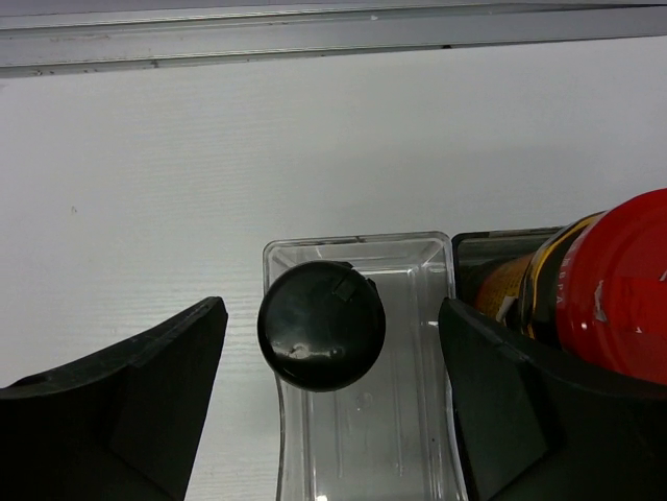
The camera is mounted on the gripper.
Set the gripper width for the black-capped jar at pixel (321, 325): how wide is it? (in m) 0.04
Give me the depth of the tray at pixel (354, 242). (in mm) 178
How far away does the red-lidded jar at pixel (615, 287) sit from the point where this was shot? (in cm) 10
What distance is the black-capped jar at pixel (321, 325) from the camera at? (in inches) 5
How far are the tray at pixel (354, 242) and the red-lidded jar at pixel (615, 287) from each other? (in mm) 100
